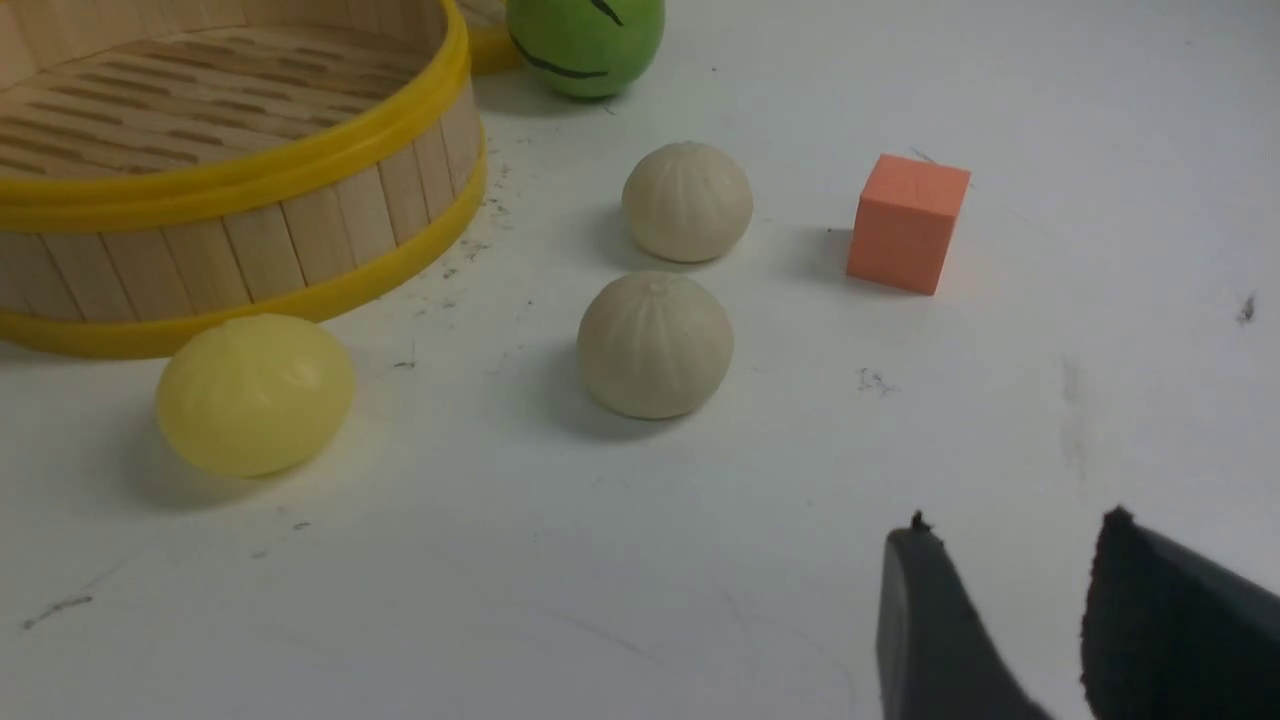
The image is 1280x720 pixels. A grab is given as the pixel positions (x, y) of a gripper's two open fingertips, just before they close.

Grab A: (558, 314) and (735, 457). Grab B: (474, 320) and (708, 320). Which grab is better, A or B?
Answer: A

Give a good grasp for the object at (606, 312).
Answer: [[528, 368], [781, 372]]

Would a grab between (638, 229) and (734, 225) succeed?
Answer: No

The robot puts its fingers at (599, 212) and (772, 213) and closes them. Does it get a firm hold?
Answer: Yes

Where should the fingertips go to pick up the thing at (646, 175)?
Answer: [[592, 231], [779, 223]]

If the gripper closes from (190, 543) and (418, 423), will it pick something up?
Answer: No

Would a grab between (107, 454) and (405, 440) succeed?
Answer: Yes

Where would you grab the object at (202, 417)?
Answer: [[140, 445], [391, 391]]

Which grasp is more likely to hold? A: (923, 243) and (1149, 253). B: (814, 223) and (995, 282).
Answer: B

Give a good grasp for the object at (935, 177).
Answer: [[831, 230], [979, 262]]

